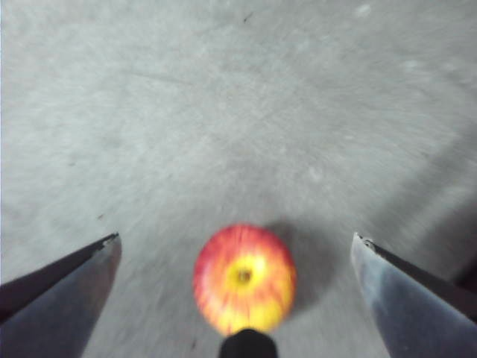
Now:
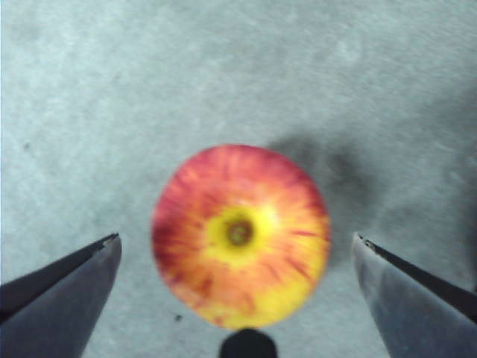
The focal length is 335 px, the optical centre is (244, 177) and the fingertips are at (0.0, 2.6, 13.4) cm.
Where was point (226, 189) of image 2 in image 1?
[239, 249]
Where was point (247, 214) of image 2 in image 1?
[249, 263]
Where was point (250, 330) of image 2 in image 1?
[250, 330]
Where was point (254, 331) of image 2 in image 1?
[253, 331]
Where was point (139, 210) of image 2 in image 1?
[174, 264]
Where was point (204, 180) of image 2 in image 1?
[228, 243]
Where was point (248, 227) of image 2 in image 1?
[249, 273]
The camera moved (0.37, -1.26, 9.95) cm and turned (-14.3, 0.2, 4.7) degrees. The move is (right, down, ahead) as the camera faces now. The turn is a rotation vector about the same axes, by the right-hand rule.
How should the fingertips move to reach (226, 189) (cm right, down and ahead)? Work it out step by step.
Match in image 1: (239, 249)
Lens distortion: small, but there's too little parallax to triangulate reliably
Depth ≈ 11.5 cm
Right of the camera = (x - centre x) · depth / focal length = (226 - 244) · 11.5 / 335 = -0.6 cm
Down from the camera = (y - centre y) · depth / focal length = (189 - 177) · 11.5 / 335 = 0.4 cm
Offset = (right, down, depth) - fingertips = (-0.6, 0.4, 11.5) - (0.0, 2.6, 13.4) = (-0.6, -2.2, -1.9) cm
Between the fingers? no
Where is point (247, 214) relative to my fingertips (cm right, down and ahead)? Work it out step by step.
Match in image 1: (249, 263)
Lens distortion: small
Without the rotation = (249, 263) rotated by (14.3, -0.2, -4.7) degrees = (251, 177)
Shift in y = 177 - 214 = -37 px
Pixels from centre = 177 - 177 = 0 px
Depth = (focal length · move down - pixels from centre · move ahead) / shift = (335 · (-1.26) - 0 · 9.95) / (-37) = (-422.1 - 0) / (-37) = -422.1 / (-37) = 11.4 cm
Right of the camera = (x - centre x) · depth / focal length = (247 - 244) · 11.4 / 335 = 0.1 cm
Down from the camera = (y - centre y) · depth / focal length = (214 - 177) · 11.4 / 335 = 1.3 cm
Offset = (right, down, depth) - fingertips = (0.1, 1.3, 11.4) - (0.0, 2.6, 13.4) = (0.1, -1.3, -2.0) cm
Between the fingers? no
